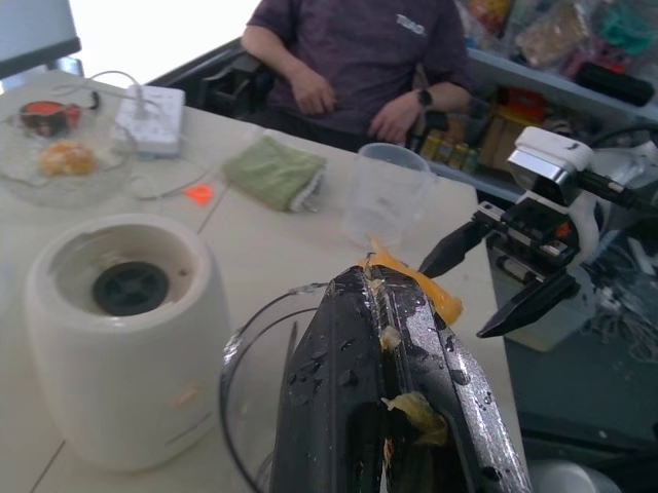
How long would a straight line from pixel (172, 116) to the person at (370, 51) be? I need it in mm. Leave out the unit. 605
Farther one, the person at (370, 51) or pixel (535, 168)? person at (370, 51)
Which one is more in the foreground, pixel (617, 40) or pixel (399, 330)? pixel (399, 330)
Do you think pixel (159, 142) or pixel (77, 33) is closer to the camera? pixel (159, 142)
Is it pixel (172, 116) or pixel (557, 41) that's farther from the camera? pixel (557, 41)
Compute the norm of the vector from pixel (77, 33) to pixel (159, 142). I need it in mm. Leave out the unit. 567
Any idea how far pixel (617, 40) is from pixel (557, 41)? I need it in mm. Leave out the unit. 202
